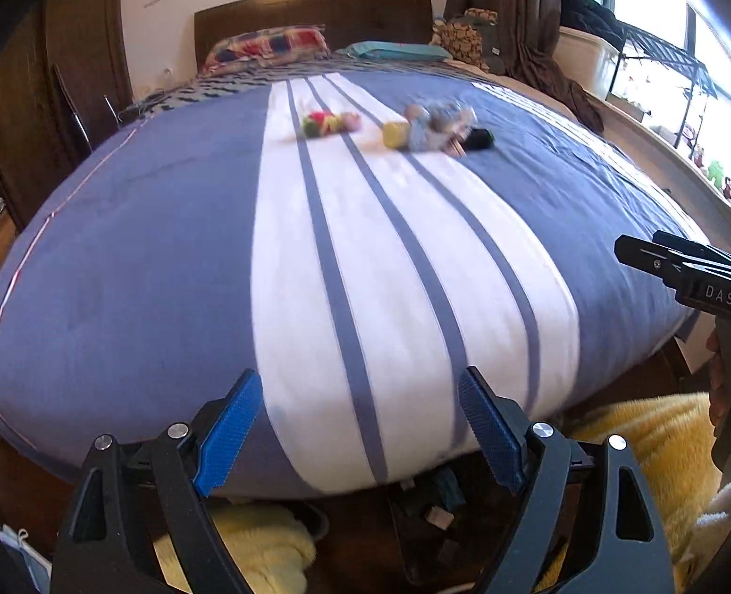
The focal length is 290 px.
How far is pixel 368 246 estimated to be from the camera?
181 mm

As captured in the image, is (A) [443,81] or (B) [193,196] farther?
(A) [443,81]

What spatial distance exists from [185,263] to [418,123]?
0.851ft

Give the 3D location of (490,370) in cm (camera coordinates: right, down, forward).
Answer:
(6.9, 4.1, 14.6)

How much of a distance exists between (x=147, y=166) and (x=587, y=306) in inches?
20.73

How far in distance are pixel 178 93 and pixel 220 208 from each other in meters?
1.267

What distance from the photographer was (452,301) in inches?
6.17

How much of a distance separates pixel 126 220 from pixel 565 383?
1.365ft

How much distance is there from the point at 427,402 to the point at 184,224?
0.736ft

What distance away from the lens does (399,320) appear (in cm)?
15.0

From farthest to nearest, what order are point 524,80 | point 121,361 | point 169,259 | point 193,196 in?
point 524,80 > point 193,196 > point 169,259 > point 121,361

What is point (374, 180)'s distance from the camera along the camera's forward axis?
9.34 inches

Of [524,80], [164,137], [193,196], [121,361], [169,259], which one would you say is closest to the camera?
[121,361]

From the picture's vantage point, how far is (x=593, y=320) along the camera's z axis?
16.2 centimetres

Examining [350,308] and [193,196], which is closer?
[350,308]

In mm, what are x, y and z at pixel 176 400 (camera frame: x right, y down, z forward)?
(-99, 55, 122)

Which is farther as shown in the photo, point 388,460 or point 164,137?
point 164,137

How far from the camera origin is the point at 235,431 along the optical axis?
8.5 centimetres

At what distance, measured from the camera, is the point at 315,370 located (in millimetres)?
136

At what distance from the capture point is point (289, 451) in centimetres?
13.2

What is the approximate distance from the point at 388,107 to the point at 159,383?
476 millimetres

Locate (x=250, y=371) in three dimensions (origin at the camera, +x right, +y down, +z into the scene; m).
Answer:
(-0.047, 0.031, 0.109)

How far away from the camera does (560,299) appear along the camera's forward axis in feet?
0.529
